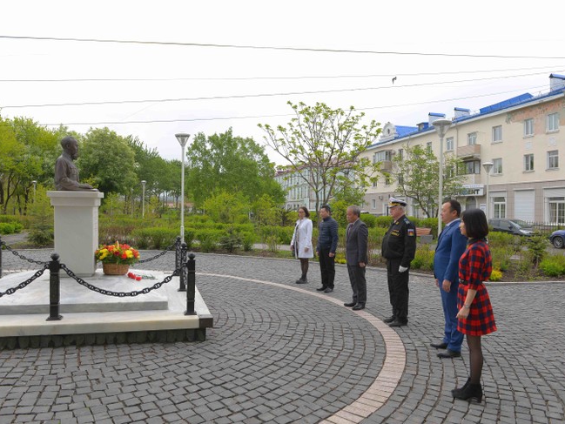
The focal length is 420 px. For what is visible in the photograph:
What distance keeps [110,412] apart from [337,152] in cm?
1942

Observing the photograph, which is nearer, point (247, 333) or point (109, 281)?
point (247, 333)

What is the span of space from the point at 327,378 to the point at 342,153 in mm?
18090

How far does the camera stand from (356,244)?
741 cm

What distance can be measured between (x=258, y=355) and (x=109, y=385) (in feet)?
5.44

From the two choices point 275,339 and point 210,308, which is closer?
point 275,339

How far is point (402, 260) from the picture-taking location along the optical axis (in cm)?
610

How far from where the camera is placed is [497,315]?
724 cm

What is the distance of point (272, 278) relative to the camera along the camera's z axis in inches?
427

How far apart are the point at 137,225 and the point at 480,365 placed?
17.9m

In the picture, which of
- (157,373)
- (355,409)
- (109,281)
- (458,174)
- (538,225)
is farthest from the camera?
(458,174)

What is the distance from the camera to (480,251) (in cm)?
371

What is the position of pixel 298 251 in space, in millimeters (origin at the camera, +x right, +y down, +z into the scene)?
(373, 935, 9985)

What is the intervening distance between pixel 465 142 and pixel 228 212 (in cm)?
2672

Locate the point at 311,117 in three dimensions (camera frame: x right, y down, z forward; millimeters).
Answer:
(1465, -4845, 21345)

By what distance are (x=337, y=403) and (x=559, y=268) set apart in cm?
1077

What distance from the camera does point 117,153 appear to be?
144 feet

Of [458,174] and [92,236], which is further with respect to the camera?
[458,174]

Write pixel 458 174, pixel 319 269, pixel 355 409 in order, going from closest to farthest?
pixel 355 409, pixel 319 269, pixel 458 174

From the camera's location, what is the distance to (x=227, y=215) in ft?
75.1

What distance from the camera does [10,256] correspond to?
1443 cm

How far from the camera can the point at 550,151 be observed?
30835 mm

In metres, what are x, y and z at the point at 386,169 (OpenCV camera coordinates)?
(11.95, -4.88, 47.86)
